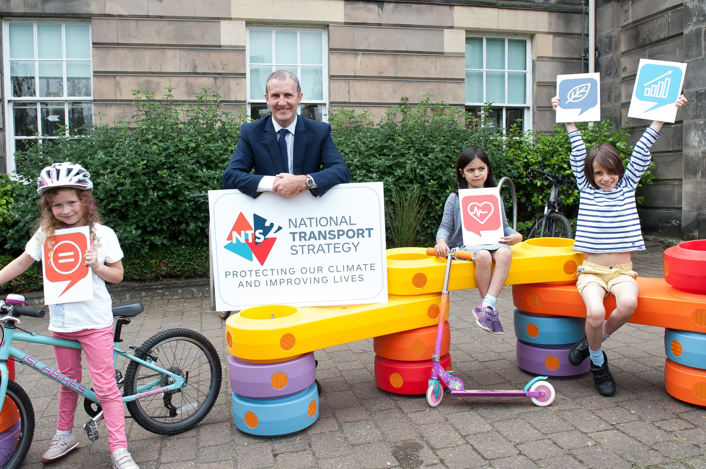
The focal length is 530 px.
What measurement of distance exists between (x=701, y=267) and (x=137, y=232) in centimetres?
627

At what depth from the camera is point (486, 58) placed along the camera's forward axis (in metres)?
11.5

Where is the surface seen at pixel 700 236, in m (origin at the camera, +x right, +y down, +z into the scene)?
(5.73, 0.03, 8.85)

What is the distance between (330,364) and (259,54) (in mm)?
7627

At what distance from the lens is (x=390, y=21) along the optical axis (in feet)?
35.2

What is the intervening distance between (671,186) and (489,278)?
25.7ft

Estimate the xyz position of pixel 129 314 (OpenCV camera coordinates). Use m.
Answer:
(-1.31, 0.47, 3.09)

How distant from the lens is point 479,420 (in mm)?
3472

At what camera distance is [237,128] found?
27.0 ft

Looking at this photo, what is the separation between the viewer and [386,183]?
791cm

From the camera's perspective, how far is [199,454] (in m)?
3.15

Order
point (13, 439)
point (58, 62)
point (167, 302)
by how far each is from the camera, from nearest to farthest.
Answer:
point (13, 439) < point (167, 302) < point (58, 62)

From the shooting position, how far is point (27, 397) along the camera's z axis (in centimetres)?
286

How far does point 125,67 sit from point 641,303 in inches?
371

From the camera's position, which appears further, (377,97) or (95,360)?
(377,97)

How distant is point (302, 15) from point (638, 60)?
262 inches

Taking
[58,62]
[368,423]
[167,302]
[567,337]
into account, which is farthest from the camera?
[58,62]

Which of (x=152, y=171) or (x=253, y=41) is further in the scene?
(x=253, y=41)

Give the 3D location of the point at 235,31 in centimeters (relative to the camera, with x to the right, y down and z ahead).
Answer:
(-225, -390, 1009)

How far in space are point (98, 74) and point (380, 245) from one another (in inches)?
327

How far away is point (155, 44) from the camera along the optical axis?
9.87m

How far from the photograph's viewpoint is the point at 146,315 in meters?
6.35
